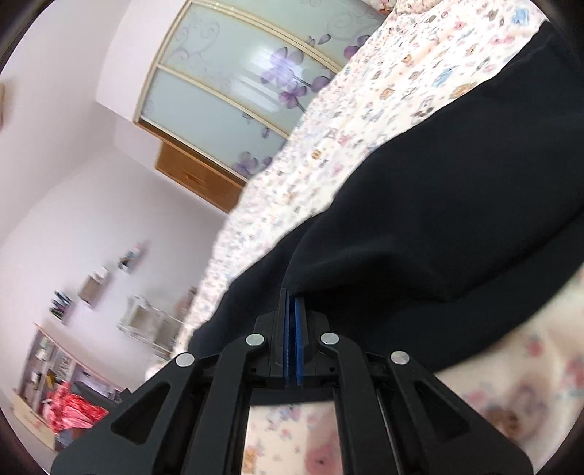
What's the distance from my viewpoint to the sheet at column 365, row 121 (m)?
0.3
Say the depth of the wooden door at column 197, row 175. Answer in m.
3.2
Can you estimate how far point column 103, row 290 is from point column 388, row 87 (m)?
2.8
For this image, determine the depth of point column 254, row 162. Answer in m.
2.4
checking depth order, point column 226, row 75 or point column 234, row 411 nearer the camera?
point column 234, row 411
How much further away from here is point column 103, row 290 than point column 425, row 335 (m)?
1.7
